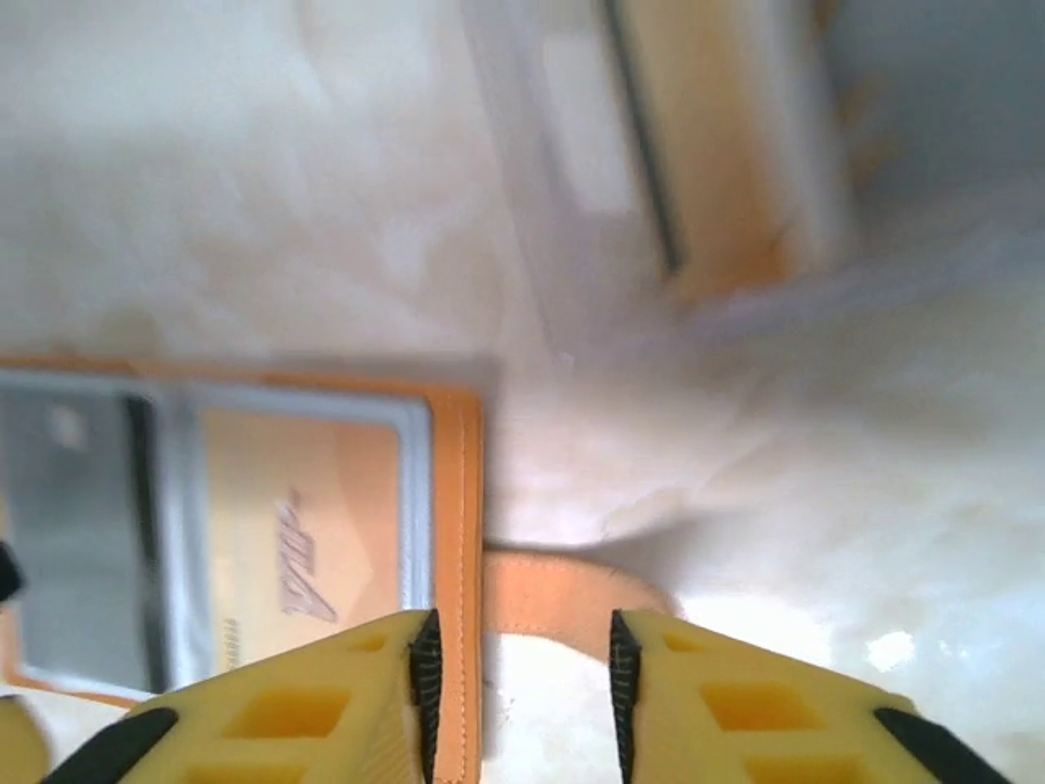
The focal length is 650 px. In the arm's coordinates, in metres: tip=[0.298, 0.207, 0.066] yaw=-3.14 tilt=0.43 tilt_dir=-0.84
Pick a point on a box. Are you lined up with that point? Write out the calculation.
Box: at (686, 149)
Going straight down, the gripper lands at: (596, 520)
Error right in the picture ≈ 0.017 m
Error up in the picture ≈ 0.081 m
Picture right, in the arm's axes = (cos(yaw), sin(yaw)) = (cos(-3.14), sin(-3.14)) = (-1.000, -0.002)
Picture up, in the arm's axes = (-sin(yaw), cos(yaw)) = (0.002, -1.000)
Move = error right × picture right + error up × picture up = 0.017 × (-1.000, -0.002) + 0.081 × (0.002, -1.000) = (-0.017, -0.081) m
Goal = tip + move = (0.298, 0.207) + (-0.017, -0.081) = (0.281, 0.126) m
Distance to move = √((-0.017)² + (-0.081)²) = 0.083 m
Lined up (within 0.02 m)? 0.083 ≥ 0.02, so no
